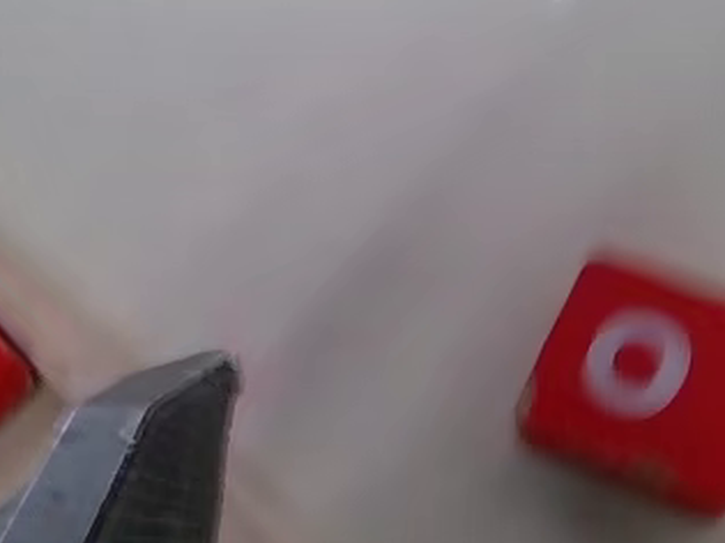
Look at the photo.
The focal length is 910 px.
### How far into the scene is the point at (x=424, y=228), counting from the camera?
15.7 cm

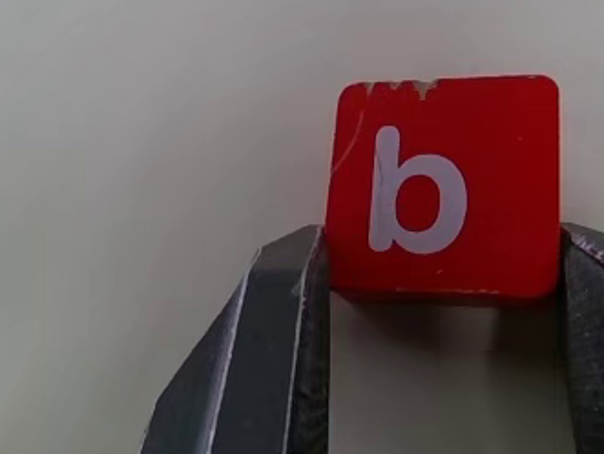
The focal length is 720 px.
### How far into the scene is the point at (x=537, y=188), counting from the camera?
9.4 cm

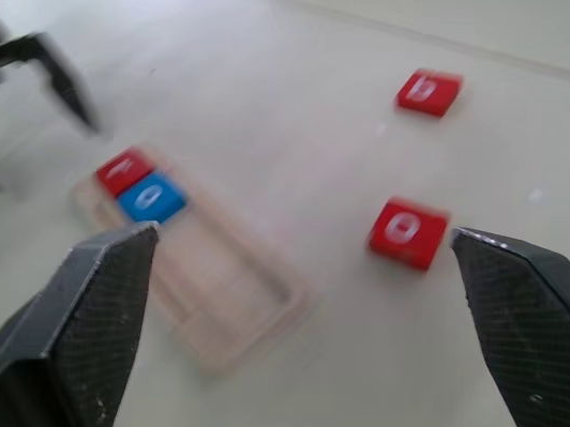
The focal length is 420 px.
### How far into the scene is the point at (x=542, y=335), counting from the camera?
7.0 cm

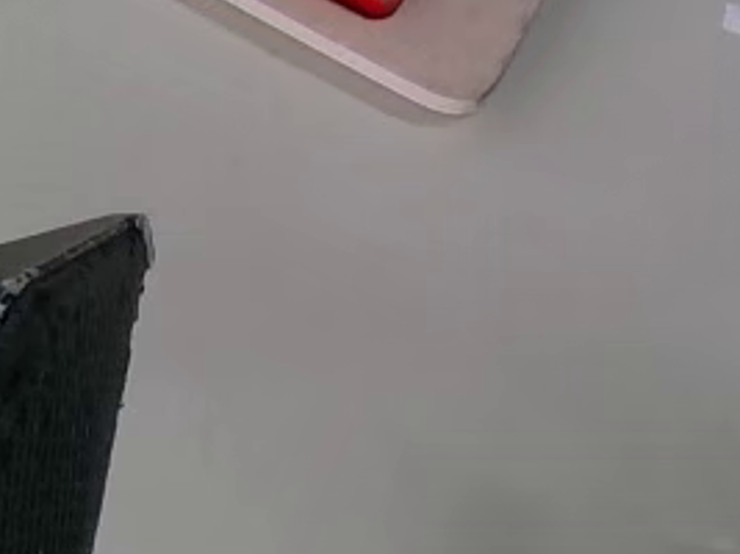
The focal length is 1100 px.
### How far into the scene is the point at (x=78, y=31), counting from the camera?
16.0 cm

